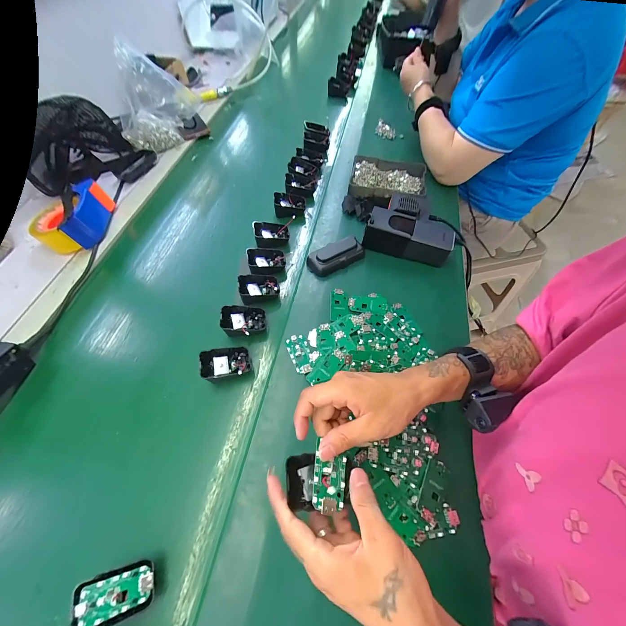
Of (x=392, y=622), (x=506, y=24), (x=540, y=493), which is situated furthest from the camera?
(x=506, y=24)

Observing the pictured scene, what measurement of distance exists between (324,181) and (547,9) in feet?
1.726

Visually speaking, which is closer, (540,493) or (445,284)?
(540,493)

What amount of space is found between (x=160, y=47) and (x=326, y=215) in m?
1.205

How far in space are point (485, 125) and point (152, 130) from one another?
785 millimetres

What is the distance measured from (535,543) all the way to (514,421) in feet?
0.341

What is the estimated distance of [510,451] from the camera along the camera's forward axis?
11.20 inches

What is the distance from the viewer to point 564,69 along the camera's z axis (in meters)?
0.501

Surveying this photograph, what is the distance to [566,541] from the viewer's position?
0.664 feet

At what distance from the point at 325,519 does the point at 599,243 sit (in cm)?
259.9

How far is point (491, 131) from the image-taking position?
56.6 centimetres

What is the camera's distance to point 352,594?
0.200 metres

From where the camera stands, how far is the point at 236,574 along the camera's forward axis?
300mm

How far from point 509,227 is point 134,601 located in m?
1.020

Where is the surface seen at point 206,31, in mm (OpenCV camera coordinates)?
(-451, -1196, 1169)

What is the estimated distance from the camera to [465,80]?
2.260ft

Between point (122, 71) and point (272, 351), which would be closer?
point (272, 351)

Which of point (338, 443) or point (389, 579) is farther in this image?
point (338, 443)

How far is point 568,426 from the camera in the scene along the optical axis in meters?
0.224

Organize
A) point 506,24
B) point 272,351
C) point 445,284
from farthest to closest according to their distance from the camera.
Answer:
point 506,24, point 445,284, point 272,351

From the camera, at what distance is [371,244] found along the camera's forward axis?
52.9 cm

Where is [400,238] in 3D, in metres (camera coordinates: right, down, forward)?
(0.158, -0.133, 0.495)

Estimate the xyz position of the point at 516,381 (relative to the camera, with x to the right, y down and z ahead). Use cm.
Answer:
(24.6, 8.3, 33.4)
